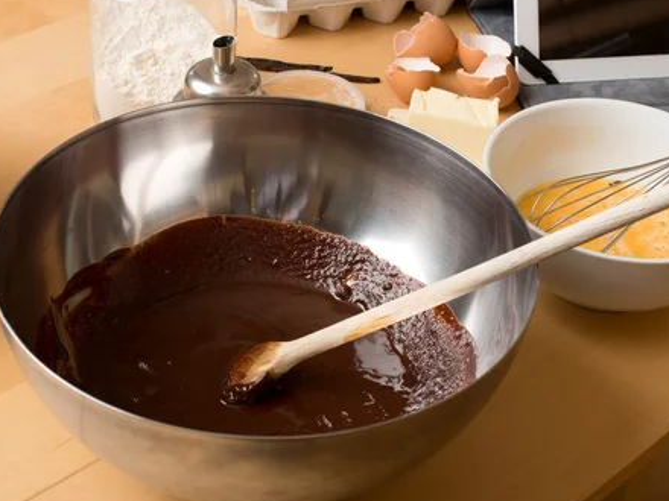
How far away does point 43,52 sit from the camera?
110cm

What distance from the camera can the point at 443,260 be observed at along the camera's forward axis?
0.82 m

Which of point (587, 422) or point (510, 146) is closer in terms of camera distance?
point (587, 422)

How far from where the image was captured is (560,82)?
109cm

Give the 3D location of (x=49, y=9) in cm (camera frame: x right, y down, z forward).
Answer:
(-32, -27, 116)

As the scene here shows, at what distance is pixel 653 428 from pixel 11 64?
0.73 meters

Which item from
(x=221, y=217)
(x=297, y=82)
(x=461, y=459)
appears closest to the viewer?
(x=461, y=459)

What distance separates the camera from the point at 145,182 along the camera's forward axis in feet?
2.74

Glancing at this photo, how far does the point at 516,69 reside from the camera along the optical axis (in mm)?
1100

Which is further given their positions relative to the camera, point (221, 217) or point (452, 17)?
point (452, 17)

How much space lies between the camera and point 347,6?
114 cm

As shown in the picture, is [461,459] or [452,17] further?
[452,17]

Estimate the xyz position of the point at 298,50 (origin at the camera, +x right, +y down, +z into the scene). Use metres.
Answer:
(-0.04, -0.22, 1.13)

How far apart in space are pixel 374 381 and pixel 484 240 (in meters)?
0.14

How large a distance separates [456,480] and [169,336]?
0.73ft

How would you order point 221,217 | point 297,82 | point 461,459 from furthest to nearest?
point 297,82, point 221,217, point 461,459

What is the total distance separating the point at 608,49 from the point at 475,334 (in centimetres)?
50

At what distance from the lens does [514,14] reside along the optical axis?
111 centimetres

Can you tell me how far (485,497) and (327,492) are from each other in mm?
152

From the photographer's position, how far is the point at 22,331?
698 mm

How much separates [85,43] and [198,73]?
0.26 metres

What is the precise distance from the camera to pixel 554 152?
3.05ft

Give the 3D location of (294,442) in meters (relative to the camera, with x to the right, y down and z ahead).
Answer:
(-0.02, 0.10, 0.53)
